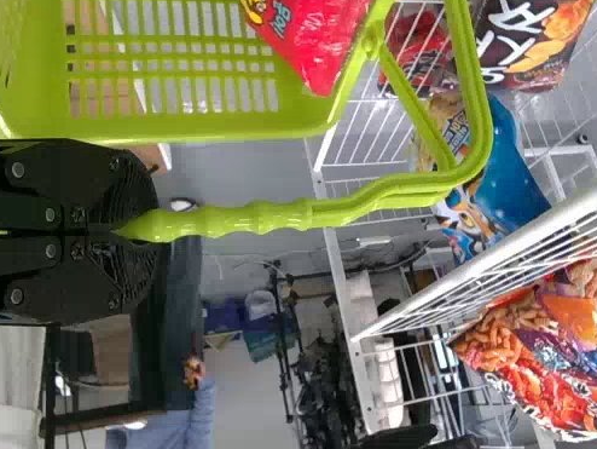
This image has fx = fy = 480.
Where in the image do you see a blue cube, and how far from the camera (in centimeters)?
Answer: I can't spot any blue cube.
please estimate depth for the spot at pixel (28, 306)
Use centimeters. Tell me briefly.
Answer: The spot at pixel (28, 306) sits about 11.6 cm away.
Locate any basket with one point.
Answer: (225, 128)
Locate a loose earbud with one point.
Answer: The camera can't see the loose earbud from here.
